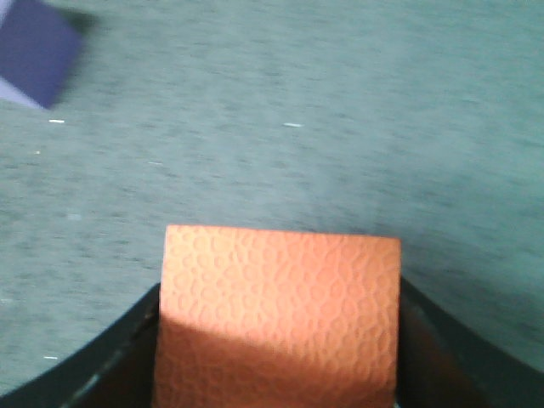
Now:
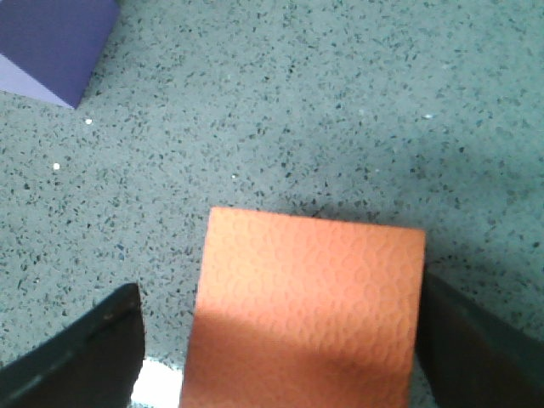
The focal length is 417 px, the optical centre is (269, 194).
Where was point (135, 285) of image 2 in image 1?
on the gripper
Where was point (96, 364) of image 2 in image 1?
on the gripper
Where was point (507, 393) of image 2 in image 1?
on the gripper
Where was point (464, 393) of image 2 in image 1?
on the gripper
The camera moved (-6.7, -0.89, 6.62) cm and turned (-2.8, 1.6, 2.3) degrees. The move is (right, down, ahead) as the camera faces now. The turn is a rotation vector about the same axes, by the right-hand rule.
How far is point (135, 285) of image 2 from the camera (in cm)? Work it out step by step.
Match in image 1: it moves with the camera, so can't triangulate
Depth by eye ≈ 11.3 cm
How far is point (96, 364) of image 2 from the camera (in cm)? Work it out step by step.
Match in image 1: it moves with the camera, so can't triangulate
Depth by eye ≈ 8.6 cm
